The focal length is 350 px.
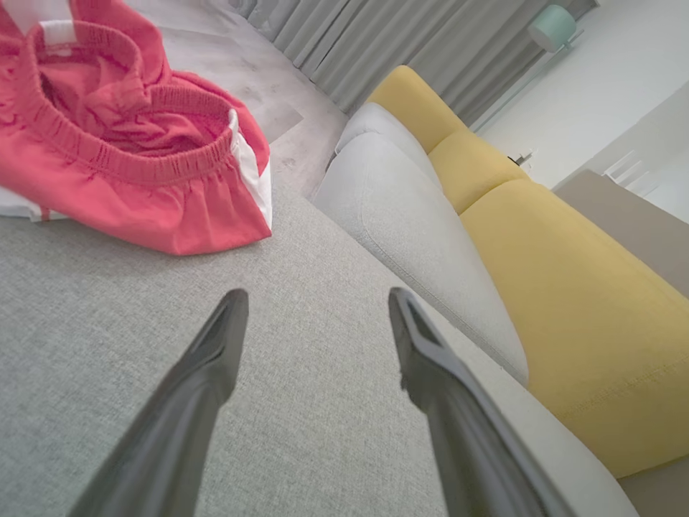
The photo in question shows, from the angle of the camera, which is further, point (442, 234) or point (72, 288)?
point (442, 234)

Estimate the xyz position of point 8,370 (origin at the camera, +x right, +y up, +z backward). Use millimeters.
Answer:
(-135, -45, -125)

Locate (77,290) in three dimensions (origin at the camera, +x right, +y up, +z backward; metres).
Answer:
(-0.133, -0.016, -0.162)

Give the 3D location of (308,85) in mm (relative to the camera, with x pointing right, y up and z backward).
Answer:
(-324, 1530, -3142)

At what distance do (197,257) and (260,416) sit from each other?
4.40 inches

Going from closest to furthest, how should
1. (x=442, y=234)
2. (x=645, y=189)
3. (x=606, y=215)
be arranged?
(x=442, y=234), (x=606, y=215), (x=645, y=189)

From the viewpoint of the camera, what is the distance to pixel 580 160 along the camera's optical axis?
6.032 ft

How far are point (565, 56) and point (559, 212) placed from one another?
2.37 m

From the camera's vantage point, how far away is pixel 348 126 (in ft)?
7.33

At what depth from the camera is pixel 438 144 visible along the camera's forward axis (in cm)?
278.3

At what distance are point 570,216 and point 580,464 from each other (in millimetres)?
940

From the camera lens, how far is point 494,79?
11.154ft

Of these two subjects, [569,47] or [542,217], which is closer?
[542,217]

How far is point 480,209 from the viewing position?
1624 millimetres

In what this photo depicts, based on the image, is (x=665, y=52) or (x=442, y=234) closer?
(x=442, y=234)

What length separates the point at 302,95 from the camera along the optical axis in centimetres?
271.4

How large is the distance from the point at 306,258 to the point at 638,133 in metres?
2.04

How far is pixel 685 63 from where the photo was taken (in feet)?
5.54

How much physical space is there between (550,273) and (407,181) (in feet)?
1.62

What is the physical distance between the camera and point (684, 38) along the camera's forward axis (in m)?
1.82

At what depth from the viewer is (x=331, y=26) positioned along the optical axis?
3.25m

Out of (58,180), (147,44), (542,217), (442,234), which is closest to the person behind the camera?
(58,180)

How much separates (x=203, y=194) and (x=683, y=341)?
2.989ft
